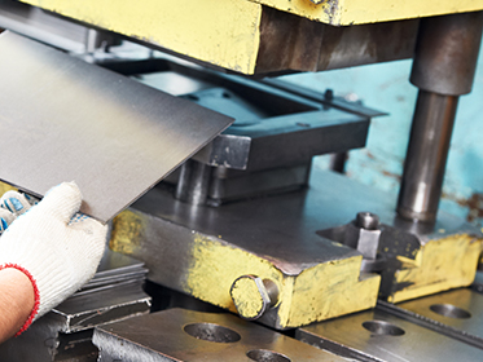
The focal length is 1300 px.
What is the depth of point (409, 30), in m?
1.565
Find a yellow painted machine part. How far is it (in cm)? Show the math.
Pixel: (237, 263)
Edge pixels: (110, 242), (374, 304)
Apparent span = √((374 − 110)² + (304 − 242)²) = 271 px
Real span ≈ 30.2 cm
Depth = focal length × real span ÷ apparent span = 1300 × 30.2 ÷ 271 = 144.9 cm
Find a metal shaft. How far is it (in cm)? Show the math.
Pixel: (438, 107)
Edge pixels: (412, 219), (456, 14)
Apparent span = √((456 − 412)² + (219 − 14)²) = 210 px
Real span ≈ 25.3 cm
Depth = focal length × real span ÷ apparent span = 1300 × 25.3 ÷ 210 = 156.6 cm
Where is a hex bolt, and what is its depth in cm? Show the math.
Pixel: (254, 296)
Edge pixels: (232, 296), (279, 295)
Apparent span = √((279 − 232)² + (296 − 295)²) = 47 px
Real span ≈ 5.0 cm
Depth = focal length × real span ÷ apparent span = 1300 × 5.0 ÷ 47 = 138.3 cm
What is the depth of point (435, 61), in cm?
155.7
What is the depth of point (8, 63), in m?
1.550
